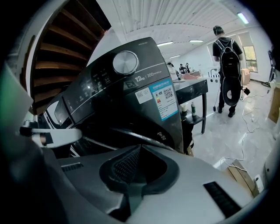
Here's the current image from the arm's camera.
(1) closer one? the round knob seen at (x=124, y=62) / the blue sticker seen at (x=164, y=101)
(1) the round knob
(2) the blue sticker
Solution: (1) the round knob
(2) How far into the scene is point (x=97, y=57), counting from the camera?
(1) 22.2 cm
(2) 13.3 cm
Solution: (2) 13.3 cm
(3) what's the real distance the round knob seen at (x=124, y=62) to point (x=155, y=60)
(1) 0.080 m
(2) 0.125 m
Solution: (1) 0.080 m
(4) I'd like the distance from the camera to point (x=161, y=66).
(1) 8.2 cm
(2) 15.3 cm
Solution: (2) 15.3 cm
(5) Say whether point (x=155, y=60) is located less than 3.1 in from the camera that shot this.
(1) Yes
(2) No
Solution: (2) No
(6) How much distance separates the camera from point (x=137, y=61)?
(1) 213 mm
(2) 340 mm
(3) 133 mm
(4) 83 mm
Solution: (3) 133 mm
